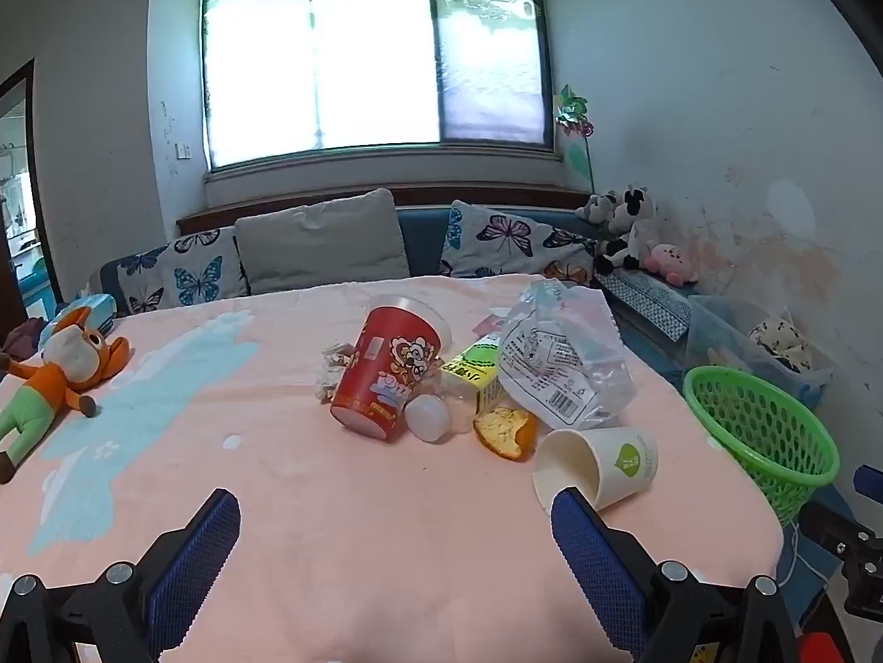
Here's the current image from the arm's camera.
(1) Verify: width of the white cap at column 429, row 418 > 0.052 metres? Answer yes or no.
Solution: No.
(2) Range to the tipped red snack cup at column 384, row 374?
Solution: About 0.324 metres.
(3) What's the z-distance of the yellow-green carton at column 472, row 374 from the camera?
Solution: About 0.353 metres.
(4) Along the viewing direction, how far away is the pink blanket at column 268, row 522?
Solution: About 0.271 metres.
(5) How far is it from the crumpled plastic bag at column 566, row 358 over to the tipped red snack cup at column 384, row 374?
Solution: About 0.152 metres.
